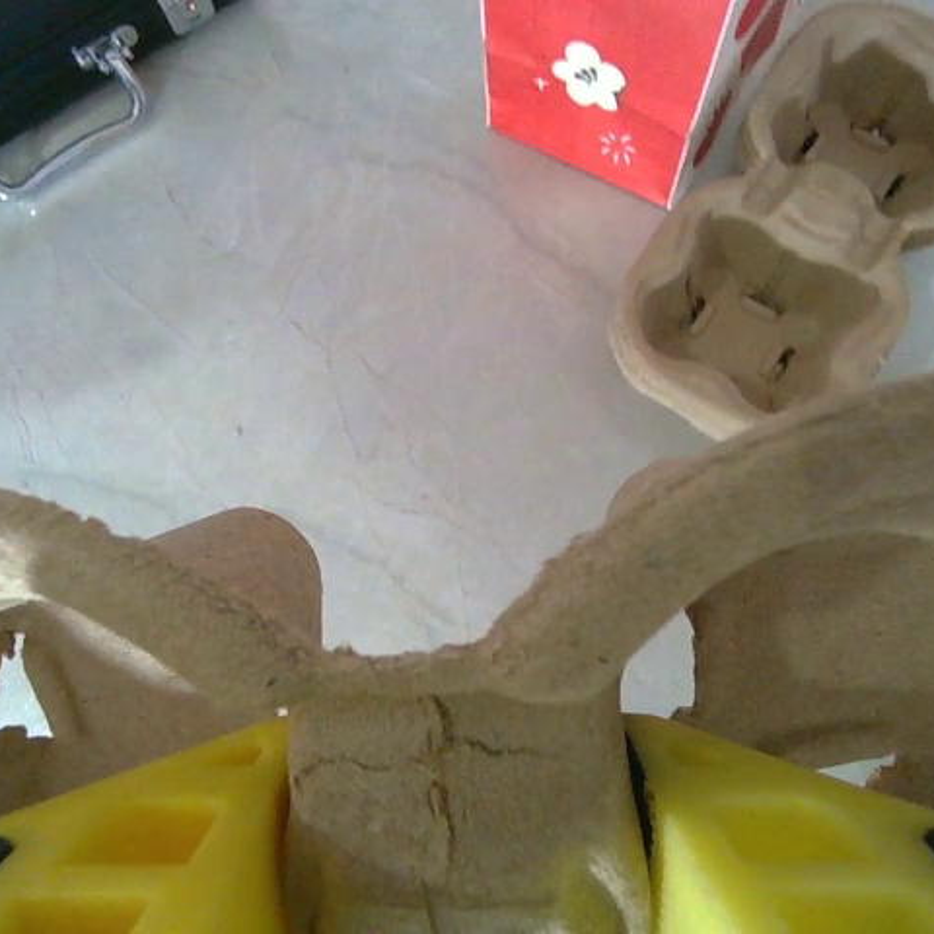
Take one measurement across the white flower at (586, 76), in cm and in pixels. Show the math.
Physical size ≈ 3.2 cm
Edge pixels: (564, 57), (618, 105)
Size in the image = √((618 - 564)² + (105 - 57)²) = 72 px
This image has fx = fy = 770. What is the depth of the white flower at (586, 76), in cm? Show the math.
Depth = focal length × physical size / size in the image = 770 × 3.2 / 72 = 34.2 cm
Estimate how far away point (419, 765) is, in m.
0.07
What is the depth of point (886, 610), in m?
0.09
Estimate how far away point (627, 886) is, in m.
0.07
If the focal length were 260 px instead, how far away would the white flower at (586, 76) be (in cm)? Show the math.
Depth = focal length × physical size / size in the image = 260 × 3.2 / 72 = 11.6 cm
